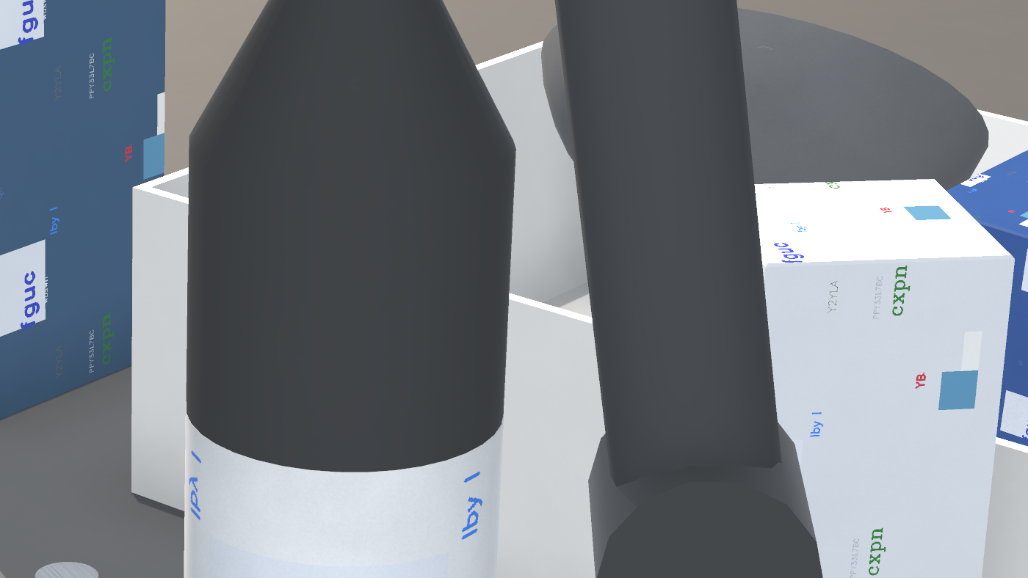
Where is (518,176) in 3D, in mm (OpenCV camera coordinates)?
(2, -47, 1394)

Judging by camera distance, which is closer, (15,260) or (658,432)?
(658,432)

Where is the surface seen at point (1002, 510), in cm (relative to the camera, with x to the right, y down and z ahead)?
(14.9, 6.8, 101.5)

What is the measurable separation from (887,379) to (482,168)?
0.452 feet

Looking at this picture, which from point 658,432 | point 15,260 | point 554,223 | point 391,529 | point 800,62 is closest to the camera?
point 658,432

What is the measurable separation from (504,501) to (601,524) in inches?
13.77

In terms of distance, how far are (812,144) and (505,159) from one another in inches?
12.48

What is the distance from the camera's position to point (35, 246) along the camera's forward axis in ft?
4.220

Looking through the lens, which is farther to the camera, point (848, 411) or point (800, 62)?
point (800, 62)

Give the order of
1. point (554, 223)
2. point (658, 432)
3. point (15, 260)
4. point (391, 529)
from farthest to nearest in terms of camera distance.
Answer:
point (554, 223) > point (15, 260) > point (391, 529) > point (658, 432)

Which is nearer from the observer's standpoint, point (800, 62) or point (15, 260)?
point (800, 62)

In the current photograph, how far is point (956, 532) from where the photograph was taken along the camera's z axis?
3.119 feet

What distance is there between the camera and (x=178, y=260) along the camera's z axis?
1.191m

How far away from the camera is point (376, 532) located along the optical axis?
35.01 inches

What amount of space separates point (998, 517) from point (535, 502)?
177 mm

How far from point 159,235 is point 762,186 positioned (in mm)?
300

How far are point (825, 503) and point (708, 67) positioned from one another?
23.1 cm

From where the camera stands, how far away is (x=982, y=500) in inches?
37.35

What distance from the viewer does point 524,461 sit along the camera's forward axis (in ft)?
3.678

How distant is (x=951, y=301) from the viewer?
0.924 metres

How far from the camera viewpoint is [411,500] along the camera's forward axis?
0.890m

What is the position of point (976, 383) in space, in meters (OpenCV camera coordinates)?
(0.130, 0.027, 0.935)

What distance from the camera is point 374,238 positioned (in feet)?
2.818
